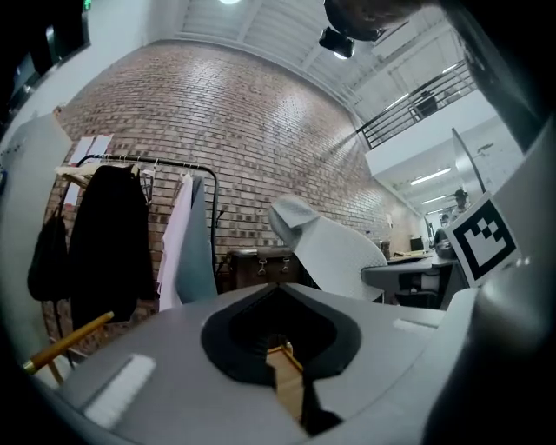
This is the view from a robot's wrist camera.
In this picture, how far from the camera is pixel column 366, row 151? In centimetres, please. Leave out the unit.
300.1
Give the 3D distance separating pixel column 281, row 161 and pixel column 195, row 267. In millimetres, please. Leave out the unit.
1233
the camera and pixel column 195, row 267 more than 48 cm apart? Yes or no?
no
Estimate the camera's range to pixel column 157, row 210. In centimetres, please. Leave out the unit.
68.5
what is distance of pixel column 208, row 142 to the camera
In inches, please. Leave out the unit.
37.3
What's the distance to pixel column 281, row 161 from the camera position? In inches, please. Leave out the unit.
50.7
